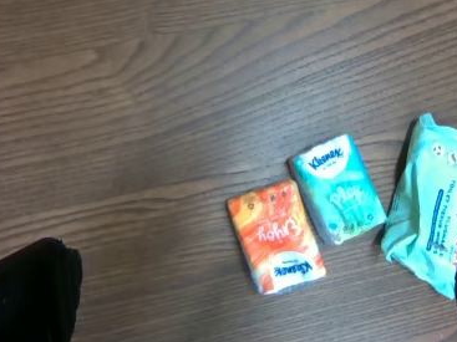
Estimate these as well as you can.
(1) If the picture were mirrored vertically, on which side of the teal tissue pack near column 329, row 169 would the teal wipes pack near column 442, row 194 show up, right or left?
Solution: right
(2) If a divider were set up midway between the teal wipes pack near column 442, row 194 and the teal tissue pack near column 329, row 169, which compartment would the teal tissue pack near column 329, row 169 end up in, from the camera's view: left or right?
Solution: left
